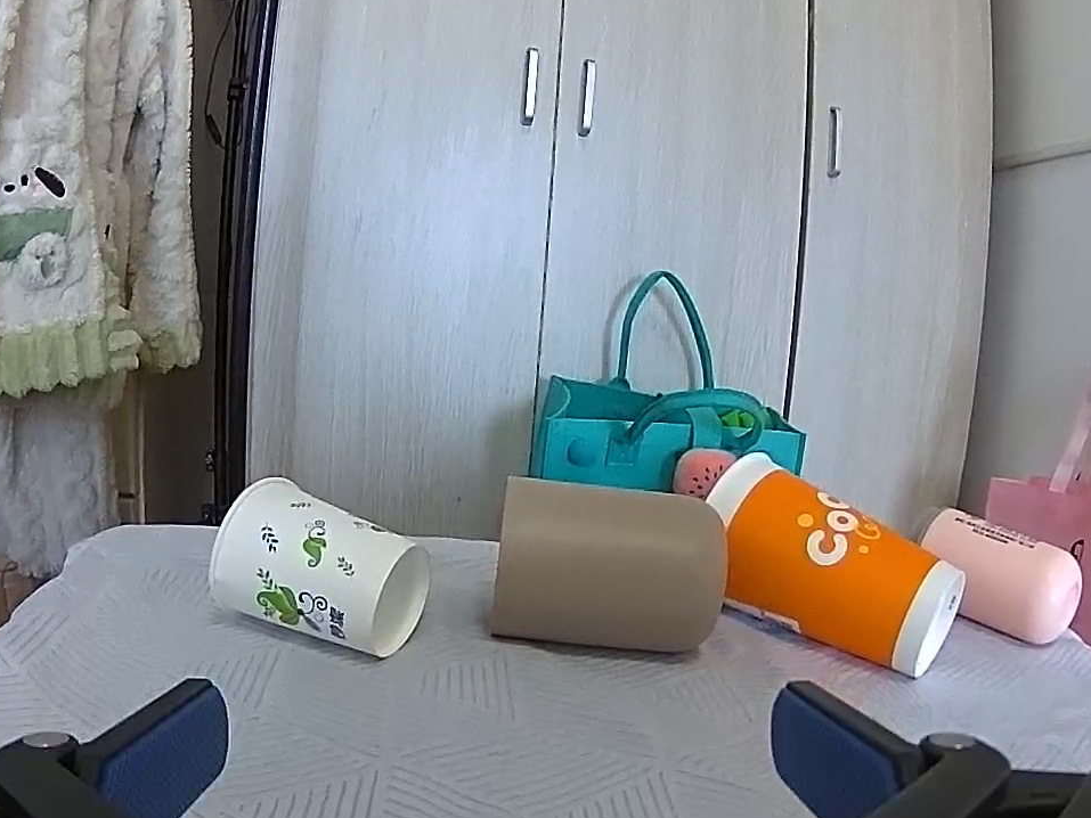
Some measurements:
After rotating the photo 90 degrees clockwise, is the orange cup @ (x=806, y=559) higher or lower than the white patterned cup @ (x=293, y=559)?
lower
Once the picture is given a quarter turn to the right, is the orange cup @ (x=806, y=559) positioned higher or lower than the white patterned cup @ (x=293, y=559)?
lower
